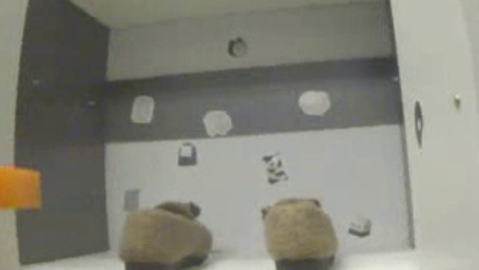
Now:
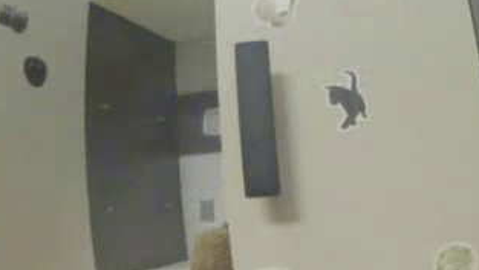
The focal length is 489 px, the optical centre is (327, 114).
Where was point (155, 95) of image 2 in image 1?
[86, 79]
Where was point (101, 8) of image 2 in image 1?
out of view
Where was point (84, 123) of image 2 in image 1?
[15, 98]
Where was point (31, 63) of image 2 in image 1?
out of view
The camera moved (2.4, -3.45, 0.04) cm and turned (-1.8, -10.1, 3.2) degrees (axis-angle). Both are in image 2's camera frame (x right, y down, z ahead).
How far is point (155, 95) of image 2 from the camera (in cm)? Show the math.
In image 1: (86, 79)
Lens distortion: too large to triangulate
Depth: about 79.4 cm
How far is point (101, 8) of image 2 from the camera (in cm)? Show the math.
In image 1: out of view, so can't triangulate
Depth: about 66.5 cm
